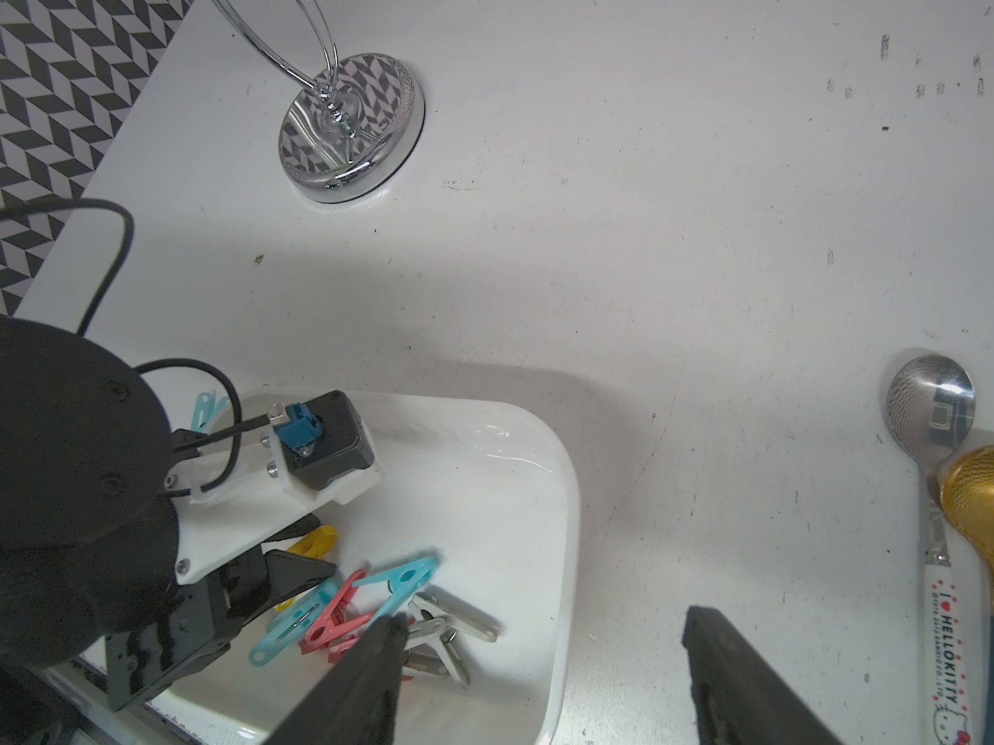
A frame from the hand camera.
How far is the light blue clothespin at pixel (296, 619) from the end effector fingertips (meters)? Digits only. 0.238
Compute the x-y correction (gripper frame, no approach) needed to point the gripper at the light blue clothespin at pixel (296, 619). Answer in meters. left: 0.140; down: 0.156
